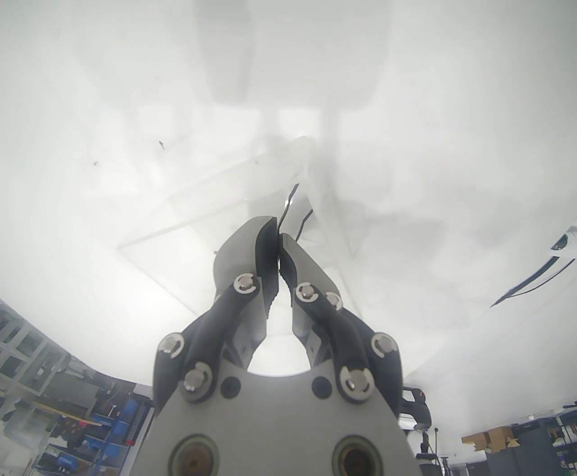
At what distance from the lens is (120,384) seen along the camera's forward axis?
3085 mm

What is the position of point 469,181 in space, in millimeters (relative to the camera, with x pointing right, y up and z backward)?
(94, 28, -102)

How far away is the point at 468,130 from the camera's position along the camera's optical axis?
8.8cm

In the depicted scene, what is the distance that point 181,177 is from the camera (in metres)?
0.122

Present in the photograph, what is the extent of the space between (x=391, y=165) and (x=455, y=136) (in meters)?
0.028

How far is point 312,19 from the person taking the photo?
0.072m

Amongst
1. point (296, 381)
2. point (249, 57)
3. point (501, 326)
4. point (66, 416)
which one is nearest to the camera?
point (296, 381)

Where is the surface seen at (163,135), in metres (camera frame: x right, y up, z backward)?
(-0.059, 0.052, -0.107)

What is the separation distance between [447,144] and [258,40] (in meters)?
0.091

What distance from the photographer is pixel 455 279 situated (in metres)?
0.145

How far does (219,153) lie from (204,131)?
0.041ft

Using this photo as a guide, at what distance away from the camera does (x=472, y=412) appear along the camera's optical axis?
2.490 metres

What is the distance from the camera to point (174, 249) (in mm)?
163

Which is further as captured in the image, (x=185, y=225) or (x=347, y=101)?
(x=185, y=225)

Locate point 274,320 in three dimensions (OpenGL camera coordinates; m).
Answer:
(-0.006, -0.082, -0.214)

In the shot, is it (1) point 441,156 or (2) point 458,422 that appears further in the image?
(2) point 458,422

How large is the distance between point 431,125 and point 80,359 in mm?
674

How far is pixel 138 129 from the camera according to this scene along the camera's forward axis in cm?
10.7

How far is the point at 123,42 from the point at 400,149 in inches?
5.07

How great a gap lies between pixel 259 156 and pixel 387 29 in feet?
0.229

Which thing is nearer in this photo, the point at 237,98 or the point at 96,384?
the point at 237,98

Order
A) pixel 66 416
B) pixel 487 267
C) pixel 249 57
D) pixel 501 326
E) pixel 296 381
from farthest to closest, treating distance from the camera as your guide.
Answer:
pixel 66 416
pixel 501 326
pixel 487 267
pixel 249 57
pixel 296 381

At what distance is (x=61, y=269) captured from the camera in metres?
0.205
